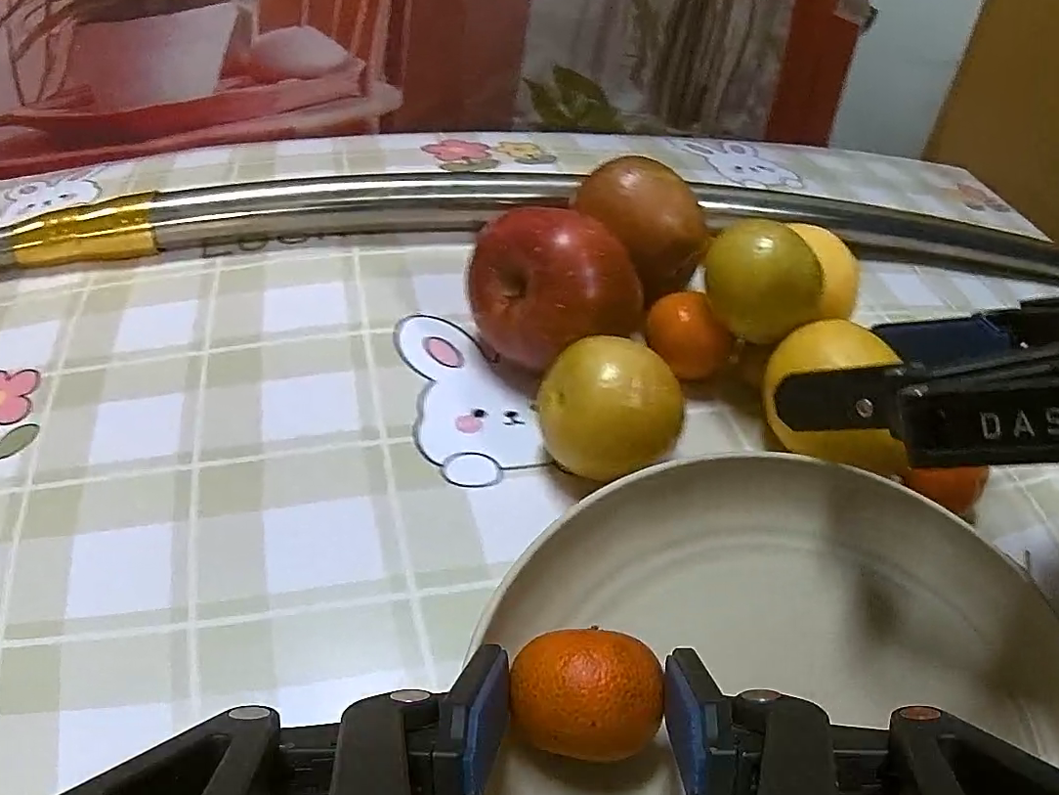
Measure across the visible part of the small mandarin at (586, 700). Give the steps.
True span ≈ 2.9 cm
Edge pixels: (586, 629), (586, 763)
Apparent span = 763 - 629 = 134 px
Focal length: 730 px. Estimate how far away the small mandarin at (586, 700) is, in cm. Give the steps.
Depth = focal length · true span / apparent span = 730 · 2.9 / 134 = 15.8 cm
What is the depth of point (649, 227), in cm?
27.8
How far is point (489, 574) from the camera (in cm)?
21.5
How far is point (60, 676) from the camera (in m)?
0.162
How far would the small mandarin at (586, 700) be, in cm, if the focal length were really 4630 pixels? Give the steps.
Depth = focal length · true span / apparent span = 4630 · 2.9 / 134 = 100.2 cm
